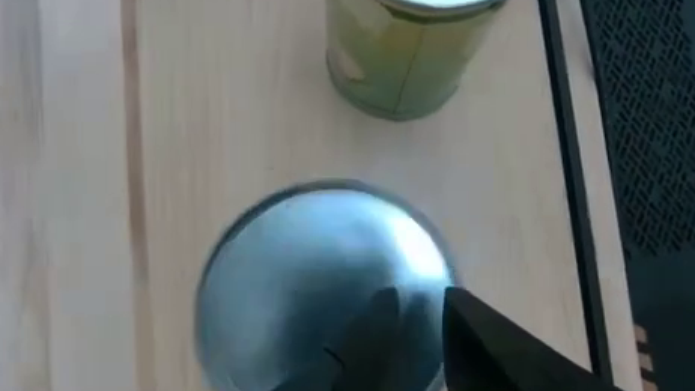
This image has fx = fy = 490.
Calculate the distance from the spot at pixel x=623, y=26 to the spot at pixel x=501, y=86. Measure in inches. Approximately 18.2 in.
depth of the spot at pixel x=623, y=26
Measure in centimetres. Approximately 58.8 cm.
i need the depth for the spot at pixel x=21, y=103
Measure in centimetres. Approximately 28.1 cm.
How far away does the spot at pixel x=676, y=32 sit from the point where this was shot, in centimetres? Approximately 58.8 cm.
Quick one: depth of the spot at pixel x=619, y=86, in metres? Approximately 0.573 m.
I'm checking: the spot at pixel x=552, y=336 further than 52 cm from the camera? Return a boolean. False
